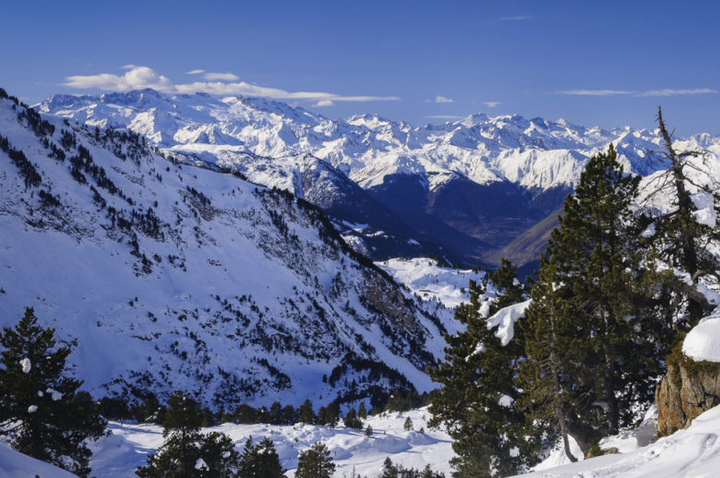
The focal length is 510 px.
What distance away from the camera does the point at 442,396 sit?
26.8 metres

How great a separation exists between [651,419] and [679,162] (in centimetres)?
1044

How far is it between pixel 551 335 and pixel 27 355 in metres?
26.8

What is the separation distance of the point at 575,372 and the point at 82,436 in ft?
87.3

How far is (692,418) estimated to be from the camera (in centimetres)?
1563

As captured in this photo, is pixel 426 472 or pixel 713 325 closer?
pixel 713 325

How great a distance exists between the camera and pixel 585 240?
2223 centimetres

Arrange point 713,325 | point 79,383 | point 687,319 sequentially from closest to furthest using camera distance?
point 713,325 → point 687,319 → point 79,383

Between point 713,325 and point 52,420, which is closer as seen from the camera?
point 713,325

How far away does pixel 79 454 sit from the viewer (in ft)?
97.2

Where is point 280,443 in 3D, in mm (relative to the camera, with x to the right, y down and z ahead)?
(-10769, 28052, 69678)

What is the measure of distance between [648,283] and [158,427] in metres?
77.9

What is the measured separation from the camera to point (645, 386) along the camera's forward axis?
22.9 metres

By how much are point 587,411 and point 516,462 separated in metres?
6.12

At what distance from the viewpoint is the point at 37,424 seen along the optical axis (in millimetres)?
27827

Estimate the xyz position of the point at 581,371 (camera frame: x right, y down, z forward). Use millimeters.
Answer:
(9344, 5574, 20794)

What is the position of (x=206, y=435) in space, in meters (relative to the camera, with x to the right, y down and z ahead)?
(-10.52, 13.62, 35.57)

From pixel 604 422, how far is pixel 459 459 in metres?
9.07

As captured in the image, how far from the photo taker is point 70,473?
72.2 feet

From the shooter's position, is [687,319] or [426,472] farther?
[426,472]

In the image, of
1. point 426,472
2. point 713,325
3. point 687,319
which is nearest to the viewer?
point 713,325

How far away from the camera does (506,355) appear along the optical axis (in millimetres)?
24105

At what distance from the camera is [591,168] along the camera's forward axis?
72.2ft
